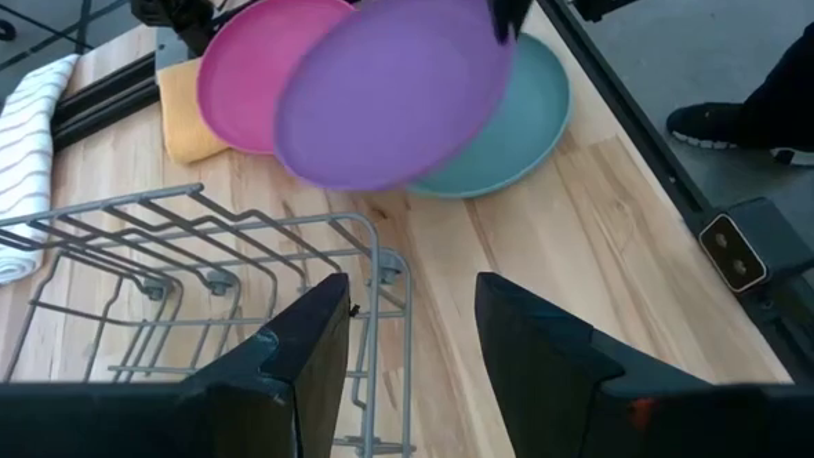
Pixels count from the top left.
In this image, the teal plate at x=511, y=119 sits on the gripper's right.
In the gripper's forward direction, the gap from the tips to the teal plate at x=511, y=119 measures 12 inches.
